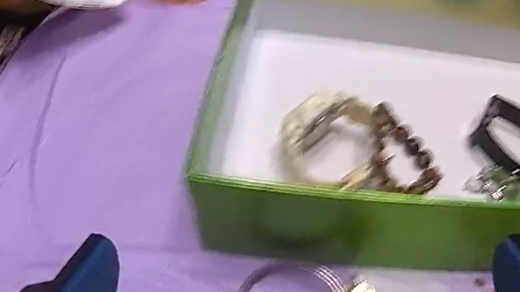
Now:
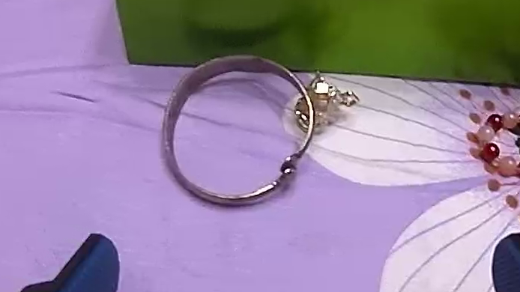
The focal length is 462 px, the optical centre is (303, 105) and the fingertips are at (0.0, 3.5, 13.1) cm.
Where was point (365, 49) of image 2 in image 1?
[399, 248]
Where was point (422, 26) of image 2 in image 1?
[450, 231]
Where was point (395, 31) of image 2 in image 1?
[425, 236]
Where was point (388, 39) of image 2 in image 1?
[419, 241]
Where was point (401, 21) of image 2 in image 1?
[432, 231]
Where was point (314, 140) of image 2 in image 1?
out of view
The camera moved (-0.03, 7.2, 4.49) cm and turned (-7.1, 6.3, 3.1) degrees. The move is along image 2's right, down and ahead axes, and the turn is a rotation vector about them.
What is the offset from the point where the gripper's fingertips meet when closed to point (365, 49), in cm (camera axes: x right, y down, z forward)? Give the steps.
Same point in image 1: (399, 248)
Lens distortion: too large to triangulate
Estimated depth ≈ 19.7 cm
Right of the camera = (x - centre x) * depth / focal length = (365 - 303) * 19.7 / 462 = 2.6 cm
Down from the camera = (y - centre y) * depth / focal length = (49 - 105) * 19.7 / 462 = -2.4 cm
From the fingertips = (right, down, depth) - fingertips = (2.6, -2.4, 19.7) - (0.0, 3.5, 13.1) = (2.6, -5.9, 6.6) cm
Between the fingers? no
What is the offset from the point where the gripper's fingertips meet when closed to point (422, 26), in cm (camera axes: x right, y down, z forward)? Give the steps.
Same point in image 1: (450, 231)
Lens distortion: too large to triangulate
Estimated depth ≈ 18.8 cm
Right of the camera ≈ 5.0 cm
Down from the camera ≈ -3.3 cm
From the fingertips = (right, down, depth) - fingertips = (5.0, -3.3, 18.8) - (0.0, 3.5, 13.1) = (5.0, -6.8, 5.7) cm
Between the fingers? no
